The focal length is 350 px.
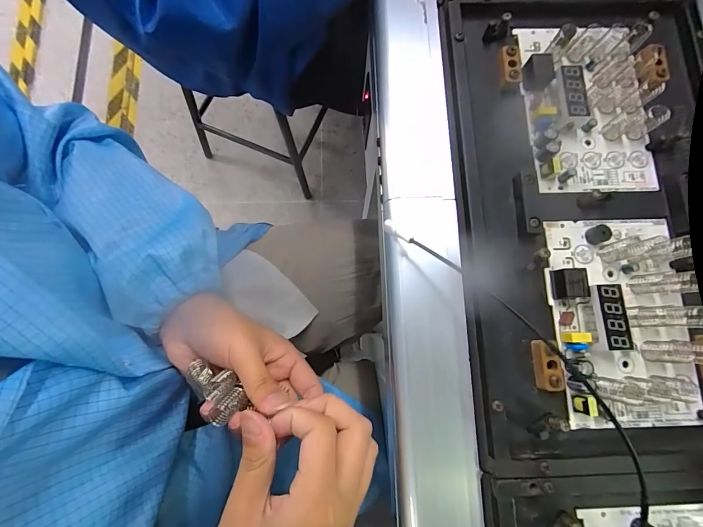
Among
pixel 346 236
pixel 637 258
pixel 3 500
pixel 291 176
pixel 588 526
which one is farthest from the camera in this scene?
pixel 291 176

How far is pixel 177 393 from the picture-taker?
26.2cm

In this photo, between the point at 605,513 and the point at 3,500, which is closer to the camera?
the point at 3,500

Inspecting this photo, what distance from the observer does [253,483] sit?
18.1cm

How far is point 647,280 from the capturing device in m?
0.23

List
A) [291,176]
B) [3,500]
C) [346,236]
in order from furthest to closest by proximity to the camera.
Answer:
[291,176], [346,236], [3,500]

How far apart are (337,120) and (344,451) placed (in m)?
1.07

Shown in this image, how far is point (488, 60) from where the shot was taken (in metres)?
0.27

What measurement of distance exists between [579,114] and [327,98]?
47.4 centimetres

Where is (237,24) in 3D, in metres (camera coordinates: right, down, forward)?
(-0.093, -0.195, 0.285)

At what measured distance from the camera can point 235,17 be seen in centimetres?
28.1

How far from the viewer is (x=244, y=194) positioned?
3.491 feet

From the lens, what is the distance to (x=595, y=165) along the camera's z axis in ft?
0.84

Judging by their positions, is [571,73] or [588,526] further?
[571,73]

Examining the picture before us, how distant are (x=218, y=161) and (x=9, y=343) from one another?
40.42 inches

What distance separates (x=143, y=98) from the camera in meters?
1.09

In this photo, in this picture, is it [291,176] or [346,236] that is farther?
[291,176]

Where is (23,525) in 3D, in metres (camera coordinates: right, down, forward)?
(-0.153, 0.122, 0.163)

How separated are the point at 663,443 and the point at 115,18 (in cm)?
72.6

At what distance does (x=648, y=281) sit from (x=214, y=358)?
298 mm

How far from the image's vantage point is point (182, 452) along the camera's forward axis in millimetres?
294

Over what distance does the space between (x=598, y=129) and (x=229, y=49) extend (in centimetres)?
31.1

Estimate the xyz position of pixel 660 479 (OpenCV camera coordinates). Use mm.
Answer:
(184, 129, 208)
